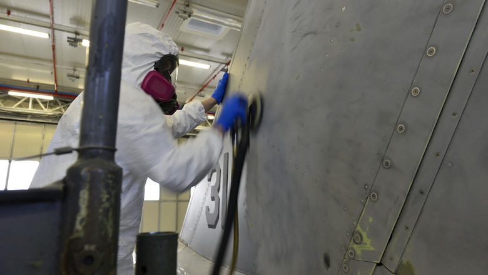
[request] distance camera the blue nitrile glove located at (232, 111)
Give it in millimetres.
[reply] 1716 millimetres
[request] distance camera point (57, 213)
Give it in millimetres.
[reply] 981 millimetres
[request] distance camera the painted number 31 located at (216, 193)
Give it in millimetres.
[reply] 2132 millimetres
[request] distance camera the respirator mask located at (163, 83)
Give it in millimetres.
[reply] 1879 millimetres
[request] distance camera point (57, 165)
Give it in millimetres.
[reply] 1769 millimetres
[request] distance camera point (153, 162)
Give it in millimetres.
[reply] 1572 millimetres
